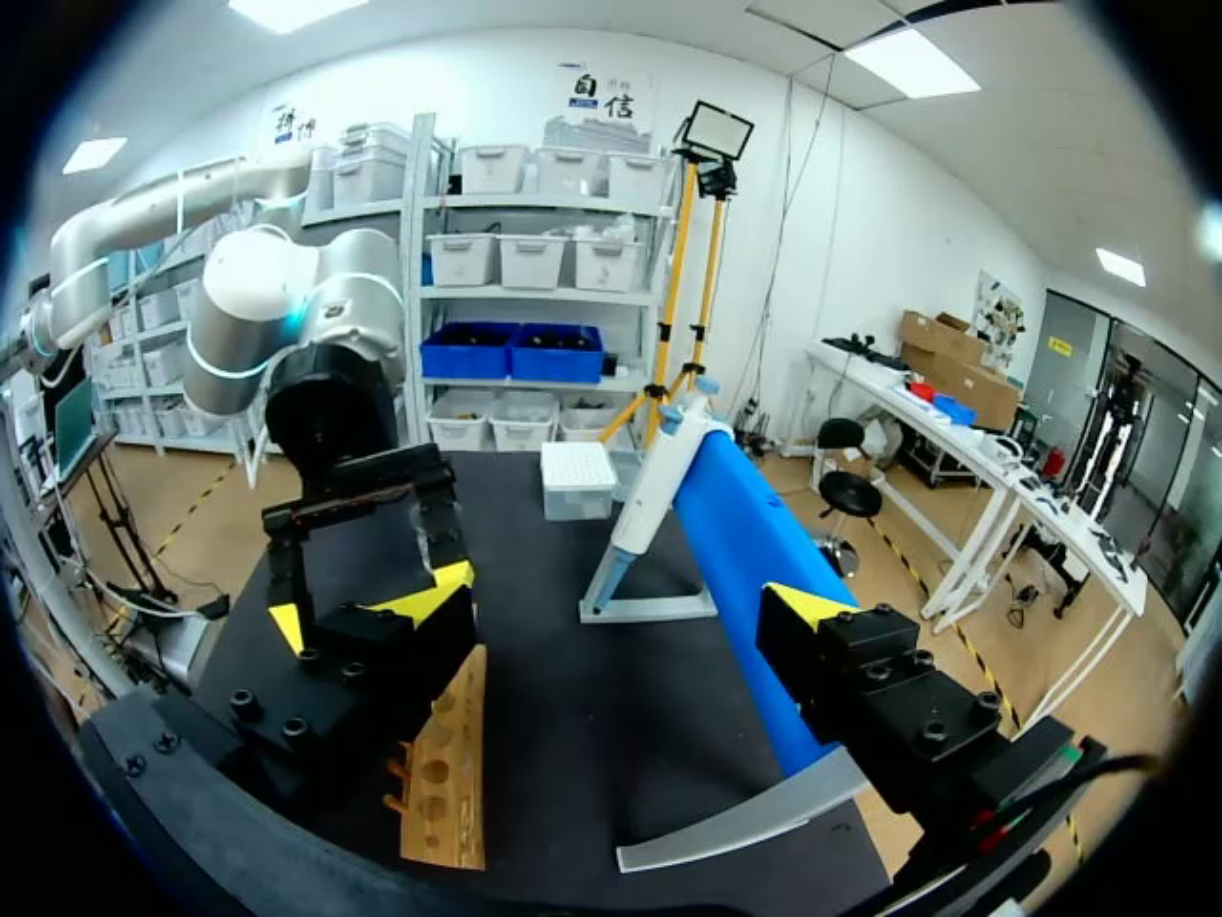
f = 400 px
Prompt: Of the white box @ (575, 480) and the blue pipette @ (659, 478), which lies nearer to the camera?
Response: blue pipette

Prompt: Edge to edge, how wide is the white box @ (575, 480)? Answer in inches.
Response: 4.3

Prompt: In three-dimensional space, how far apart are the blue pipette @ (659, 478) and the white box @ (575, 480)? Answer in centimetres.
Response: 30.9

